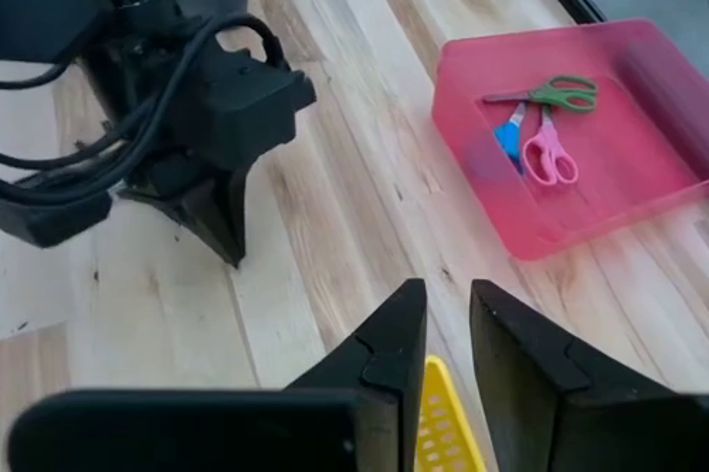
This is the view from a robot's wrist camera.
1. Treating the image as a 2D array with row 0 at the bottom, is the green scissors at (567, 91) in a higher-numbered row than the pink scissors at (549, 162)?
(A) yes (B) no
A
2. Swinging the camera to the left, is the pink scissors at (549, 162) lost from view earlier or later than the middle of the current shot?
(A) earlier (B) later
A
